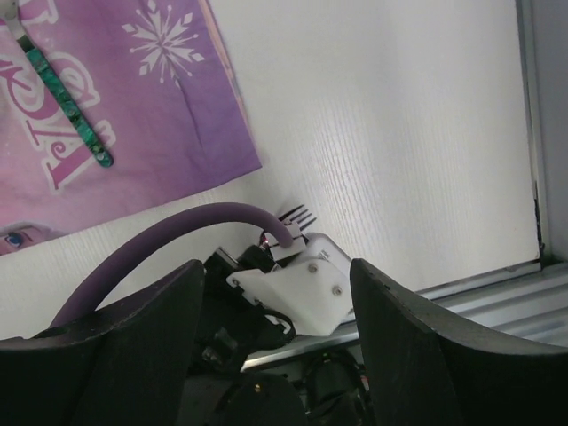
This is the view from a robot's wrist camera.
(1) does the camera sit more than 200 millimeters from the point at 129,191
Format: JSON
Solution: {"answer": true}
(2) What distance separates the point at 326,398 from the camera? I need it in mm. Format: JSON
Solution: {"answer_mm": 322}
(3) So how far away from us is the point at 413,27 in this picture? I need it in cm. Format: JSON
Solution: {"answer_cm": 32.6}
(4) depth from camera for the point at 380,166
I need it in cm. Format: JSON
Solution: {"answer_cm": 35.2}
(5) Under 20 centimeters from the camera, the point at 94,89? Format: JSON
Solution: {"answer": false}
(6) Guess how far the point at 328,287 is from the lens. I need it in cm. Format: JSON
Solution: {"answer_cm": 19.8}
